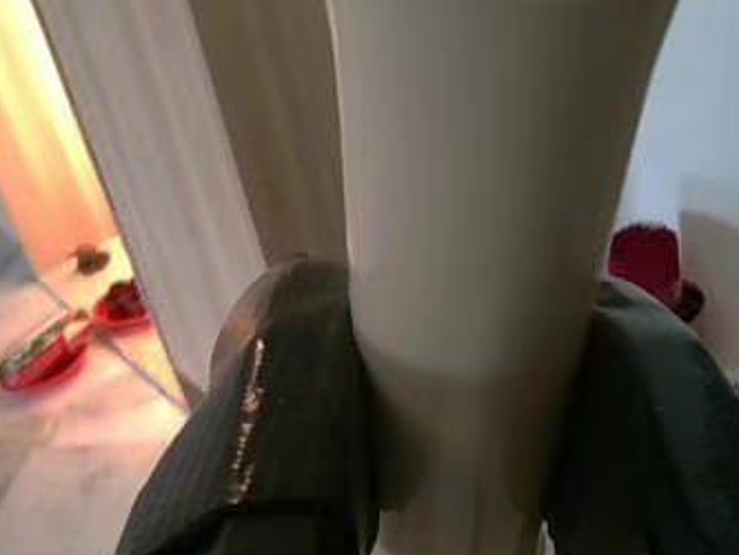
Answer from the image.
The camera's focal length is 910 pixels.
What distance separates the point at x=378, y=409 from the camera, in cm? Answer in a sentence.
The camera is separated from the point at x=378, y=409 by 8.3 centimeters.
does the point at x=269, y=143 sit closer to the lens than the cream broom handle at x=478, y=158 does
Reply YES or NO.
NO.
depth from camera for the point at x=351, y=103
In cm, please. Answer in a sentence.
The z-distance from the camera to the point at x=351, y=103 is 6.7 centimeters.
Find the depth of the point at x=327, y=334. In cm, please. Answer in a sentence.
From the lens, the point at x=327, y=334 is about 8.1 centimeters away.
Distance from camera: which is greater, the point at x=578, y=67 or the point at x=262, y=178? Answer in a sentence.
Given the point at x=578, y=67 and the point at x=262, y=178, the farther one from the lens is the point at x=262, y=178.
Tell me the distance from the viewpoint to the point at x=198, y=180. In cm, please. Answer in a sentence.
The point at x=198, y=180 appears at a camera distance of 89.9 centimeters.
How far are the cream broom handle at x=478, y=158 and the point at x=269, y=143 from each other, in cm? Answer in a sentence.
A straight line from the cream broom handle at x=478, y=158 to the point at x=269, y=143 would be 79.1 centimeters long.
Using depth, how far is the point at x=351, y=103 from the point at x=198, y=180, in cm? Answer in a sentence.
As the crow flies, the point at x=351, y=103 to the point at x=198, y=180 is 85.3 centimeters.
